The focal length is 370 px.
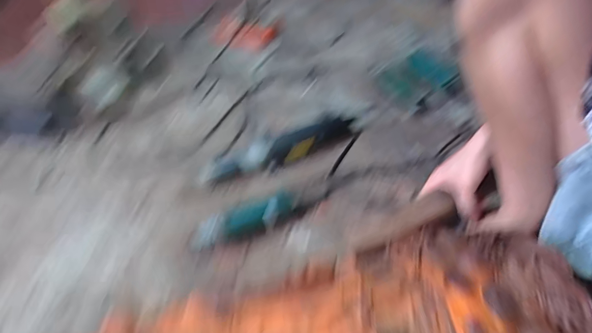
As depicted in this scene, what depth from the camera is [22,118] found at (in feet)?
2.724

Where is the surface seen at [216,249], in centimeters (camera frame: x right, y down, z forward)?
(-13.2, 13.7, 62.0)

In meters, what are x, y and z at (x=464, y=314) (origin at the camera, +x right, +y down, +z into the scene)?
(0.163, 0.144, 0.362)

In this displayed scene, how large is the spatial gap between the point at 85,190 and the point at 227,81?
1.400ft

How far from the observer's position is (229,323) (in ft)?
1.236

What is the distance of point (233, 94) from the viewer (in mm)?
1016

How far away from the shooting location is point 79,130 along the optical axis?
0.892m

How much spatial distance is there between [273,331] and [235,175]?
39.9 centimetres

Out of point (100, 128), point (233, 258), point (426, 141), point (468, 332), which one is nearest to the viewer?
point (468, 332)

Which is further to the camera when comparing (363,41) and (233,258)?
(363,41)

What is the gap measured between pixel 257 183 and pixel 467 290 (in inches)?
17.91

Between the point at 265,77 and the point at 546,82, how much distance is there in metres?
0.733

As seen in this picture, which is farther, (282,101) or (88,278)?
(282,101)

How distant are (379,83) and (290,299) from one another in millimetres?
701

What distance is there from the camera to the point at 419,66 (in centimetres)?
96.9

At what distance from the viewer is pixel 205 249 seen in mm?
615

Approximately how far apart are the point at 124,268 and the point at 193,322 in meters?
0.331

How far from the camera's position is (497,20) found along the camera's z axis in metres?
0.365

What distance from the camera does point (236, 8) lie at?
1.275m

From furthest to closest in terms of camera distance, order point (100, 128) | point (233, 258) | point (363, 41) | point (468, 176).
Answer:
point (363, 41)
point (100, 128)
point (233, 258)
point (468, 176)

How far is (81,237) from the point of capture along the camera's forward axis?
0.672 m

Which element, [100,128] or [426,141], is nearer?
[426,141]

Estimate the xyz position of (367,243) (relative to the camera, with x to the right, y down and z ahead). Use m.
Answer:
(0.102, 0.108, 0.528)
